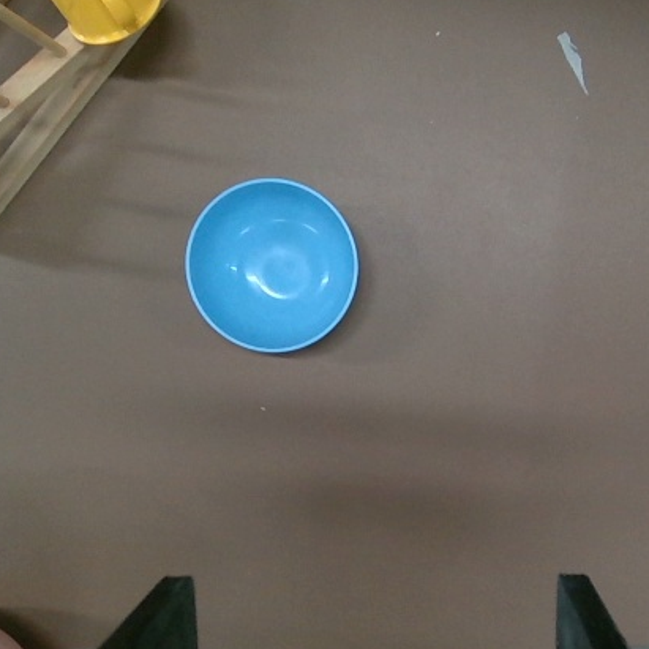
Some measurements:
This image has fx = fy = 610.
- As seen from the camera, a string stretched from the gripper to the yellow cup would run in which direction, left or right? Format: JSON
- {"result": "left"}
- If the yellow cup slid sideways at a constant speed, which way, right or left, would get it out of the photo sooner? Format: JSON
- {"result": "left"}
